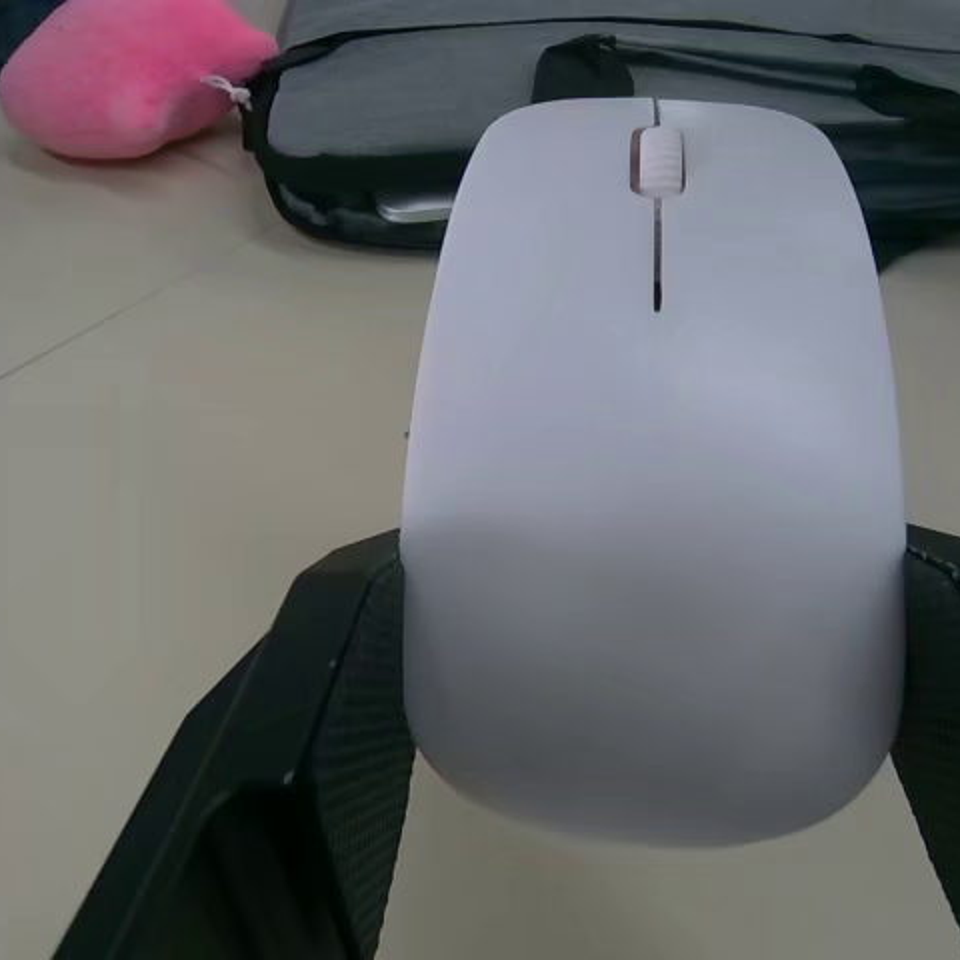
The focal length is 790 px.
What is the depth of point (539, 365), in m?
0.085
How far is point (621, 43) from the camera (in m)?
0.336
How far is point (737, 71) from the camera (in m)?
0.318
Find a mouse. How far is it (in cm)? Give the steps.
Pixel: (653, 549)
Edge pixels: (407, 468), (901, 476)
Apparent size = sqrt((901 - 407)**2 + (476 - 468)**2) = 494 px
Real size ~ 5.2 cm
Depth = focal length * real size / apparent size = 790 * 5.2 / 494 = 8.3 cm
